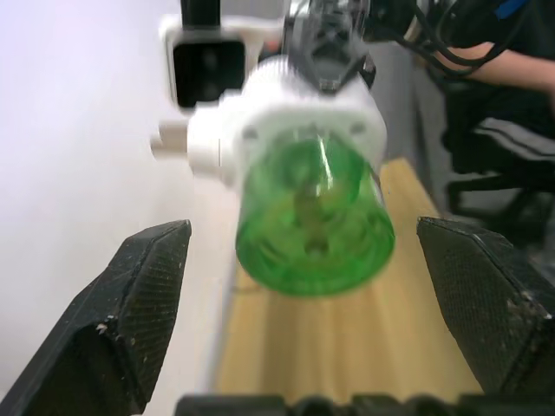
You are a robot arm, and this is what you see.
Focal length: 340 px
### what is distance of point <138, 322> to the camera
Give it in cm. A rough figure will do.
7 centimetres

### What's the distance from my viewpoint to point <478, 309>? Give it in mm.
73 millimetres

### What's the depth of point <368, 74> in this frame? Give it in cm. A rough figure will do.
14 centimetres

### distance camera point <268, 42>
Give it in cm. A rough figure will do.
20 centimetres

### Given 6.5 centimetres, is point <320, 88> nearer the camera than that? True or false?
false

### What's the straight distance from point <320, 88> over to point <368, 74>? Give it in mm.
41 millimetres

